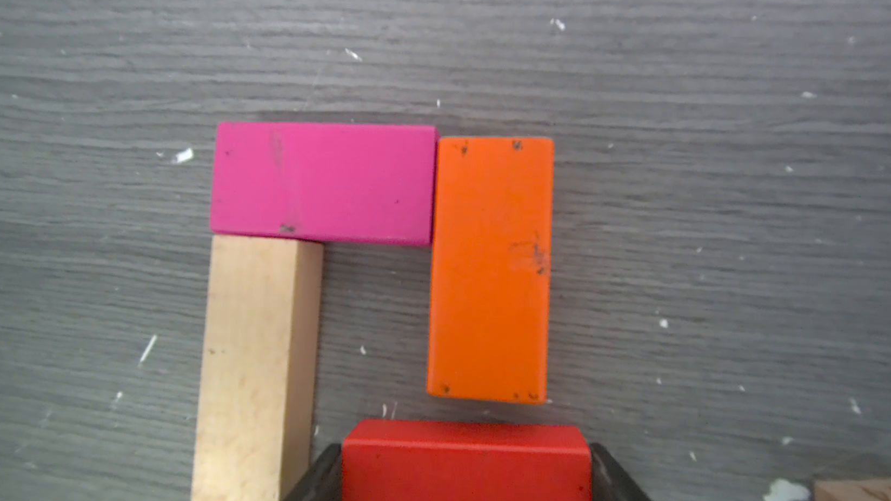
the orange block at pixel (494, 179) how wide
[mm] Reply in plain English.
The real width of the orange block at pixel (494, 179) is roughly 28 millimetres.
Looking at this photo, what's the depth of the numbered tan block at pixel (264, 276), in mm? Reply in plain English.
Judging by eye, the numbered tan block at pixel (264, 276) is 93 millimetres from the camera.
